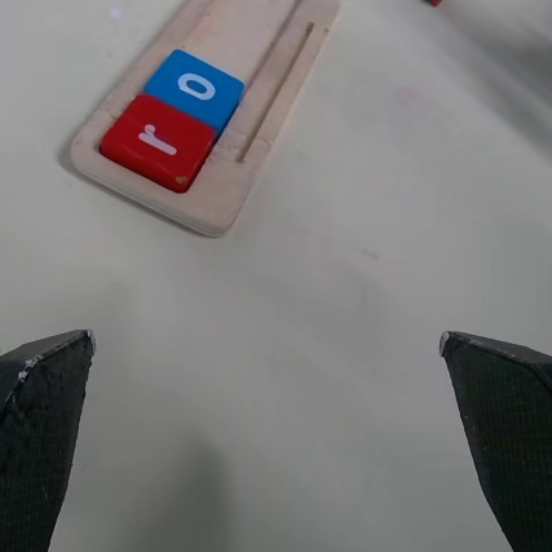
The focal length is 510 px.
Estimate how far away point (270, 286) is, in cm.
15.9
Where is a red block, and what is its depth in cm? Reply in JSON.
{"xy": [154, 138], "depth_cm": 16.7}
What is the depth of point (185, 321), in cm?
14.5
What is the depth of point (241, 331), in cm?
14.8
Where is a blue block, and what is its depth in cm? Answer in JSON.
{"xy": [186, 83], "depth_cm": 18.5}
